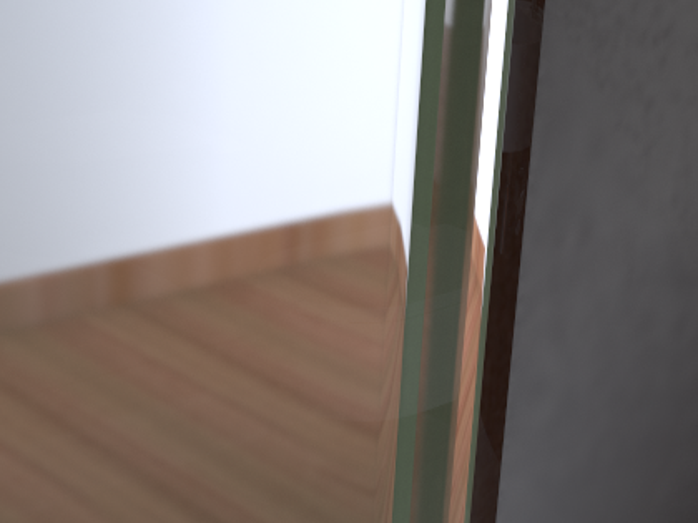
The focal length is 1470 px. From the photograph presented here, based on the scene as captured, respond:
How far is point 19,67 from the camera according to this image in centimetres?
49

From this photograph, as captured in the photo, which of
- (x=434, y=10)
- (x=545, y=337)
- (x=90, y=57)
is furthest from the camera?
(x=545, y=337)

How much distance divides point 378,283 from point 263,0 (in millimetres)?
138

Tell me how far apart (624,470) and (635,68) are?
630mm

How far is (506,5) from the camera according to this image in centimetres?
63

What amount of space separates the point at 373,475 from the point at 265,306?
11 cm

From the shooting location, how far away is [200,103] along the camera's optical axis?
0.54 meters

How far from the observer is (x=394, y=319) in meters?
0.64

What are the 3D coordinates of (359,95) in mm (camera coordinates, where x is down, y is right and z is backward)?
(-65, 5, -584)

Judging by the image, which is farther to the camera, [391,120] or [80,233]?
[391,120]

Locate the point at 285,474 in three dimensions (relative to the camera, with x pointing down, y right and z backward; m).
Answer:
(0.09, -0.03, -0.62)

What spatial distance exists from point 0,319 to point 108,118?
0.25 feet

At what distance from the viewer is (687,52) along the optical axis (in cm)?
198

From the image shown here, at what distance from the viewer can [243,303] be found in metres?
0.58

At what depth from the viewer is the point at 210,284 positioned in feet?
1.85

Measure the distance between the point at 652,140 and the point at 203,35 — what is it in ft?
5.04

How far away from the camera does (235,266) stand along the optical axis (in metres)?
0.57

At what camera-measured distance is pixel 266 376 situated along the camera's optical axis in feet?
1.95

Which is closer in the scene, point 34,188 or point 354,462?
point 34,188

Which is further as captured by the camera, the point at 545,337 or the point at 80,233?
the point at 545,337

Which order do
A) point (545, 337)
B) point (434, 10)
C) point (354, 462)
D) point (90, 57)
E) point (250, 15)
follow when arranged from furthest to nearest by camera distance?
1. point (545, 337)
2. point (354, 462)
3. point (434, 10)
4. point (250, 15)
5. point (90, 57)

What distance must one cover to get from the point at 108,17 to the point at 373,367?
0.20 meters

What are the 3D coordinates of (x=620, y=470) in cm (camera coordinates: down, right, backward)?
(31, 41, -218)
